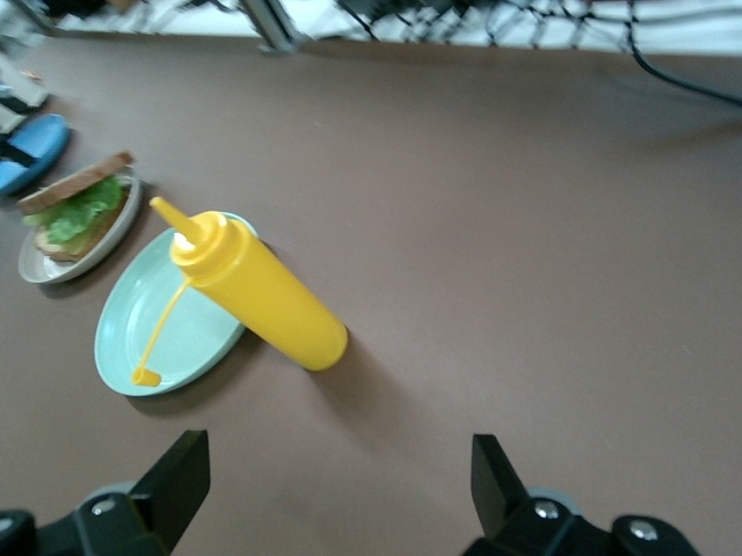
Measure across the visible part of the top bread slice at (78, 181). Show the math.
Real size ~ 15.0 cm
Edges: (21, 210), (131, 155)
Size in pixels = sqrt((131 - 21)**2 + (210 - 155)**2) = 123 px
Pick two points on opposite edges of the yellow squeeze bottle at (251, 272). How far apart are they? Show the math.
Real size ~ 4.2 cm
Edges: (221, 304), (271, 253)
Size in pixels = sqrt((271 - 221)**2 + (304 - 253)**2) = 71 px
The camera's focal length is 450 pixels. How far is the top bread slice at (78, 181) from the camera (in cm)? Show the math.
Depth = focal length * real size / size in pixels = 450 * 15.0 / 123 = 54.9 cm
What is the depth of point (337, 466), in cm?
30.2
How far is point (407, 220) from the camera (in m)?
0.392
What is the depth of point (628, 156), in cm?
33.5
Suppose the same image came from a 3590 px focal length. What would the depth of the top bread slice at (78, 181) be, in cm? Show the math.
Depth = focal length * real size / size in pixels = 3590 * 15.0 / 123 = 437.8 cm
